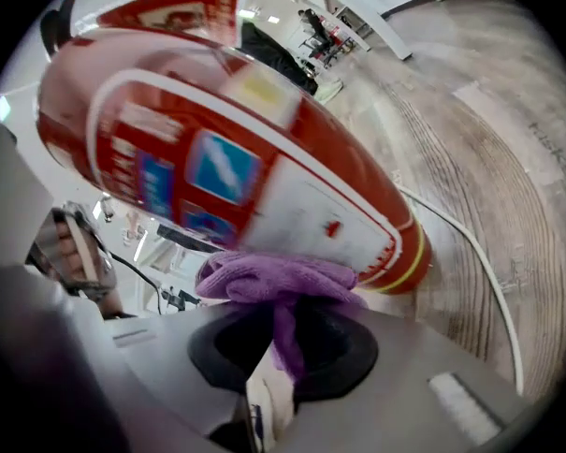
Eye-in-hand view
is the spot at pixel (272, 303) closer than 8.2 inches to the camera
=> Yep.
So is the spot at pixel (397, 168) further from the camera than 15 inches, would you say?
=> Nope.
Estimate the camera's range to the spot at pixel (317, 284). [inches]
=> The camera is 3.4 inches from the spot at pixel (317, 284).
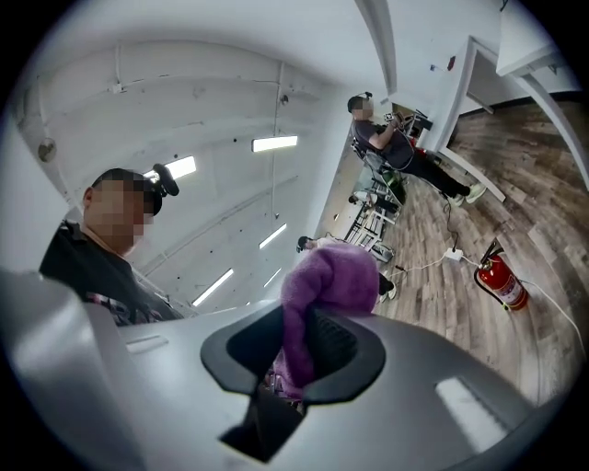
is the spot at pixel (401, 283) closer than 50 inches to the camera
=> Nope.
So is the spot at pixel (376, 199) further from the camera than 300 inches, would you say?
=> Nope.
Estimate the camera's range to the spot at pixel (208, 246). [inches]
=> The camera is 117.6 inches from the spot at pixel (208, 246).
